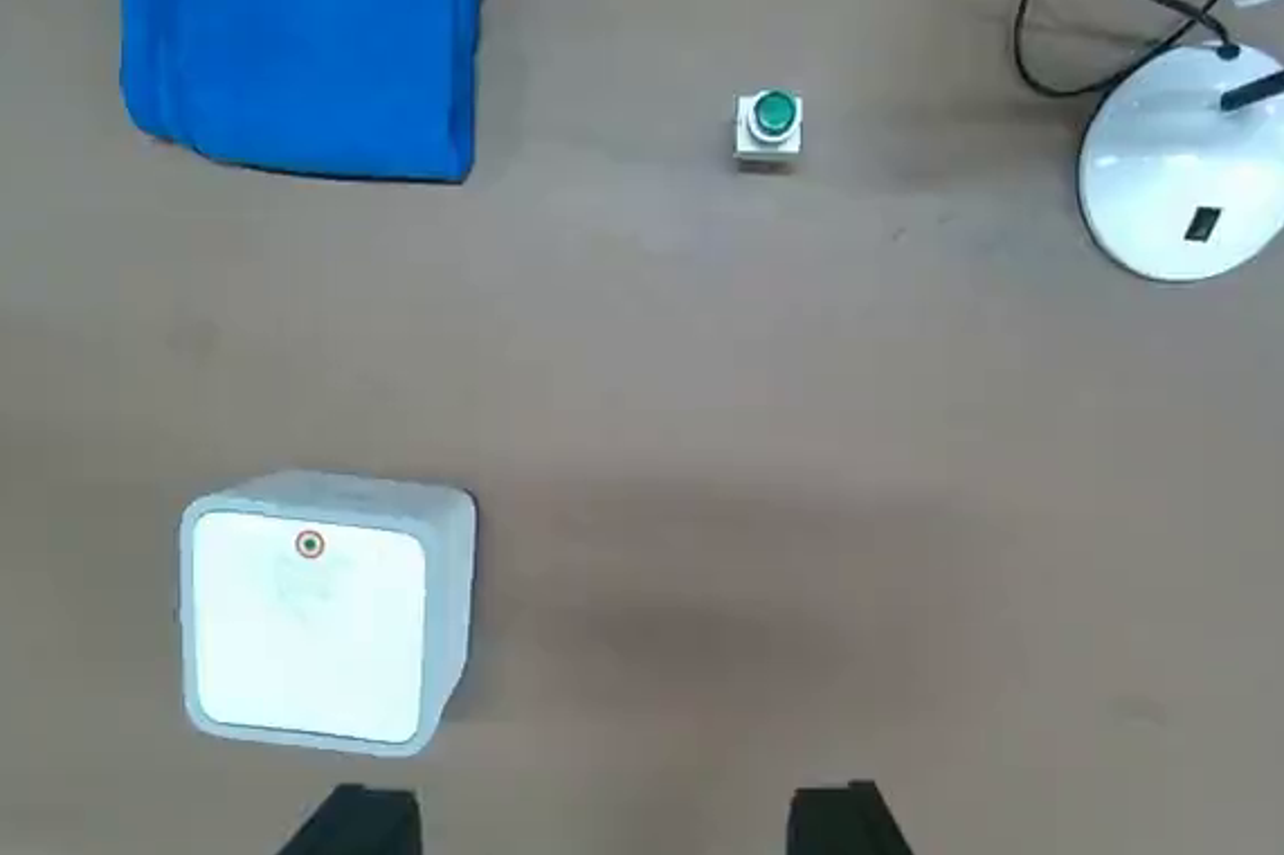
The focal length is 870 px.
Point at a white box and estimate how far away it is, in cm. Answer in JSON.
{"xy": [311, 619], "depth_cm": 50.2}
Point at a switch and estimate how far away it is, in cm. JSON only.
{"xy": [1204, 223], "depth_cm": 52.5}
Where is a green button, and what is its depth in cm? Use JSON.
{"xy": [772, 120], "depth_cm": 47.5}
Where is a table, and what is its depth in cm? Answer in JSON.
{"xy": [884, 518], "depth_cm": 60.4}
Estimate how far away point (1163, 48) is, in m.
0.525
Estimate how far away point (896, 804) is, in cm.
65.9
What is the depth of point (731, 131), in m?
0.544
